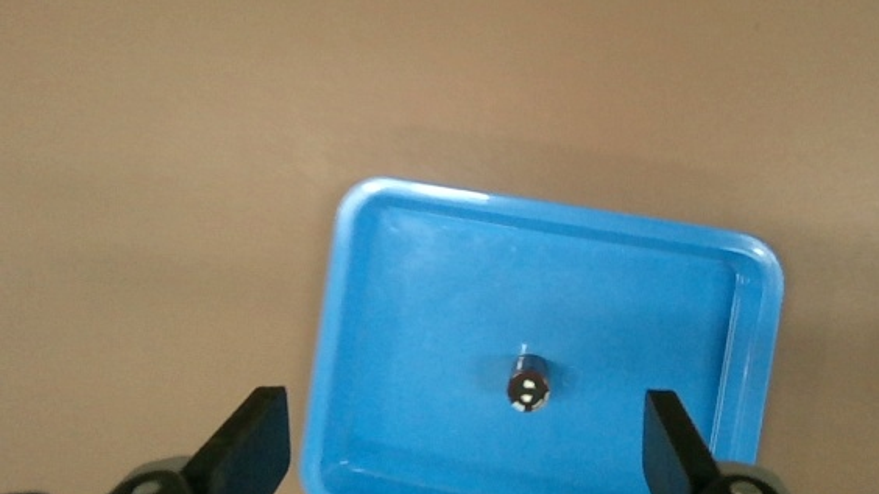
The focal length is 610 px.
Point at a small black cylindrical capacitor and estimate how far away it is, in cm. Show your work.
Pixel: (527, 390)
Edge pixels: (528, 354), (528, 412)
Apparent size = 412 - 354 = 58 px
Actual size ~ 4.4 cm
Depth = focal length * actual size / apparent size = 610 * 4.4 / 58 = 46.3 cm
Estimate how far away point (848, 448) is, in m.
0.45
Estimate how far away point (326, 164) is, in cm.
48.4
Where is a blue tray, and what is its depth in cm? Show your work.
Pixel: (452, 281)
Edge pixels: (319, 345), (761, 414)
Apparent size = sqrt((761 - 319)**2 + (414 - 345)**2) = 447 px
Actual size ~ 32.9 cm
Depth = focal length * actual size / apparent size = 610 * 32.9 / 447 = 44.9 cm
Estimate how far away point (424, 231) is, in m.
0.48
